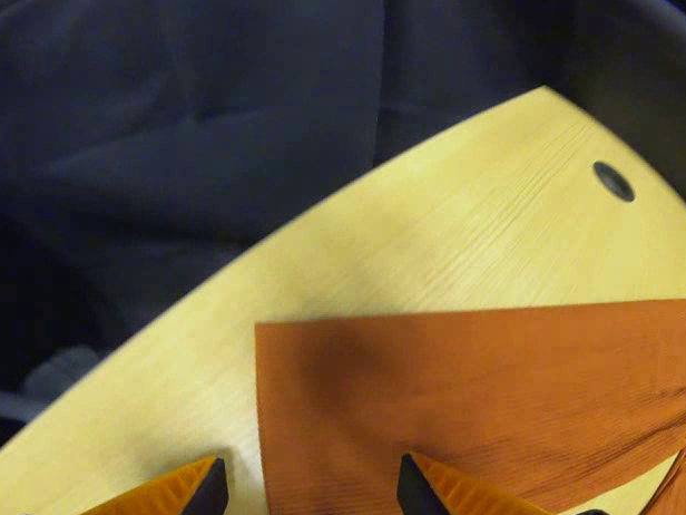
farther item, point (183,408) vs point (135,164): point (135,164)
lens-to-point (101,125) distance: 368 mm
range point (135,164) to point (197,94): 160 mm
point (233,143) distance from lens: 489 mm
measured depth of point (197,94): 390 mm
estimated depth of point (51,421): 117 mm
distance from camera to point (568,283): 198 mm
